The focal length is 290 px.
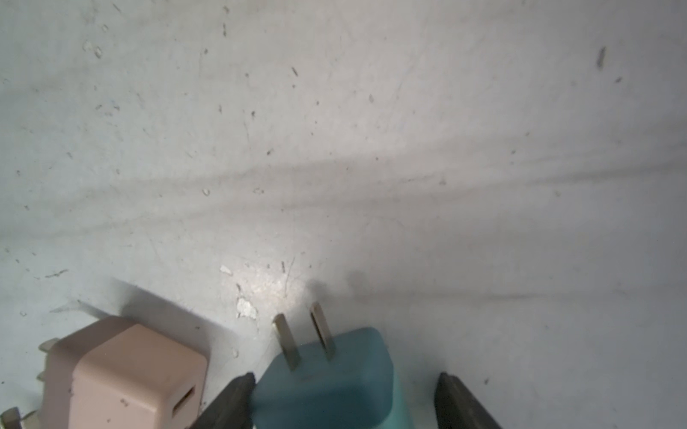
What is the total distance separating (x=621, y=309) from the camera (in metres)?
0.081

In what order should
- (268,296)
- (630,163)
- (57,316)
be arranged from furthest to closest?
(57,316) > (268,296) > (630,163)

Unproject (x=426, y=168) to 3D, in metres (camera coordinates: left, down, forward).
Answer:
(-0.025, -0.013, 0.087)

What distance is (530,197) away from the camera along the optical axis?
0.082 metres

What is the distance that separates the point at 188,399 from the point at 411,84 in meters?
0.125

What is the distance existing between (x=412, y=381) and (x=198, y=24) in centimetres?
13.1

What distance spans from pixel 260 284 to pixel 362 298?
0.037 metres

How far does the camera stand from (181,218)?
10.6cm

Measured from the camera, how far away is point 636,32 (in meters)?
0.073

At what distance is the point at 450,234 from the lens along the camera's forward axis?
8.8cm

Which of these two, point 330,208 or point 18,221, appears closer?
point 330,208

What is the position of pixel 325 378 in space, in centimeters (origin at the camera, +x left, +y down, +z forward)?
(0.5, 4.1, 7.5)

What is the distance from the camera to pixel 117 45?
0.103 meters

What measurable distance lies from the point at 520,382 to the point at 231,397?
0.290ft

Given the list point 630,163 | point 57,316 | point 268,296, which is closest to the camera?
point 630,163

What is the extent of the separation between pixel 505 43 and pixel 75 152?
0.496 feet

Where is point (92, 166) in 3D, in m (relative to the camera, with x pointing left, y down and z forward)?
(0.095, -0.017, 0.111)

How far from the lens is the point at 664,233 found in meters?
0.077

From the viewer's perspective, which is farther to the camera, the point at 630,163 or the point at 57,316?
the point at 57,316

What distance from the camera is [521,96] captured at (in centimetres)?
8.0

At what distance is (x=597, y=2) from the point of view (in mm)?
74

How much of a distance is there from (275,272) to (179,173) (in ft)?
0.155
